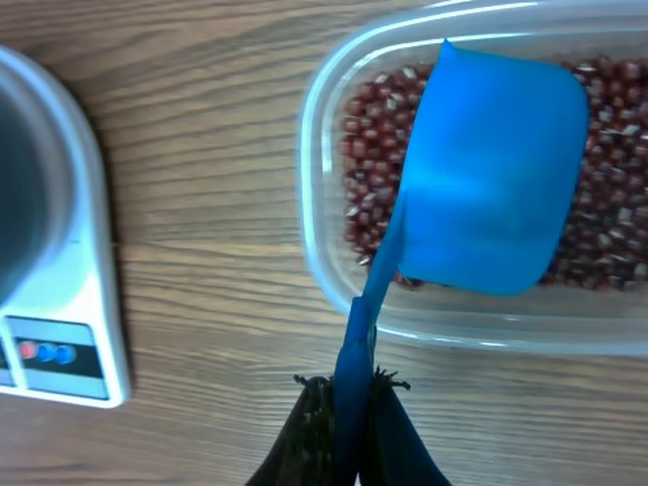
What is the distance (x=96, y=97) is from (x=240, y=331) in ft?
0.530

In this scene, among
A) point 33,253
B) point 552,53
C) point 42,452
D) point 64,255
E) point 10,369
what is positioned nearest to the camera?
point 552,53

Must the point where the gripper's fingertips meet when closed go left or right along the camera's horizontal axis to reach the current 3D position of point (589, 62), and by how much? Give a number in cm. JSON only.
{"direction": "right", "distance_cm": 9.1}

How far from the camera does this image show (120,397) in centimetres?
28.6

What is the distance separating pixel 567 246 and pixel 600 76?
6.5cm

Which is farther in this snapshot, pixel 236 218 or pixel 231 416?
pixel 231 416

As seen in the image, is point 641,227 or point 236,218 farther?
point 236,218

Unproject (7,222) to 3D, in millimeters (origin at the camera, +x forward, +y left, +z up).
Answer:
(213, 145, 10)

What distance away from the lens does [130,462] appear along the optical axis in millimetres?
315

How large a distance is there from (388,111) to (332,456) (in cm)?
13.4

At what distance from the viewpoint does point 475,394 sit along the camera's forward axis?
23.1cm

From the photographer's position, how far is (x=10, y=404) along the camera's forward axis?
1.110 ft

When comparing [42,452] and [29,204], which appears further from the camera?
[42,452]

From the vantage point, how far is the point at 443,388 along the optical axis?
23.6 centimetres

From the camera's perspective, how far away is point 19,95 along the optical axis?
238 mm

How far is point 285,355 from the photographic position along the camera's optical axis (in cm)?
26.2

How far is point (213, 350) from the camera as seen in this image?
27.6cm

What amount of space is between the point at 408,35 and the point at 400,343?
0.158 meters

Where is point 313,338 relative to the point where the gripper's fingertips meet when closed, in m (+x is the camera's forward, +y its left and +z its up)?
(0.159, 0.013, -0.020)

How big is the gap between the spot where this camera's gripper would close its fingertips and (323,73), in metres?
0.109

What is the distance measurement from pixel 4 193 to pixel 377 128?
17.2cm

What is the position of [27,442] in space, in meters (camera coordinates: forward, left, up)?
(0.340, 0.217, -0.147)

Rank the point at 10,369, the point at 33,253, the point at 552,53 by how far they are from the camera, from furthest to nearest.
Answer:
the point at 10,369 > the point at 33,253 > the point at 552,53

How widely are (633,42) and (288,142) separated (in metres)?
0.159

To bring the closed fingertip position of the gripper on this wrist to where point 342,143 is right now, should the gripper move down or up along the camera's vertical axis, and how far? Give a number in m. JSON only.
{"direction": "up", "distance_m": 0.073}

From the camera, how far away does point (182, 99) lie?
0.250 metres

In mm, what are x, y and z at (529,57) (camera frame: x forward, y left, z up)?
(153, -75, 68)
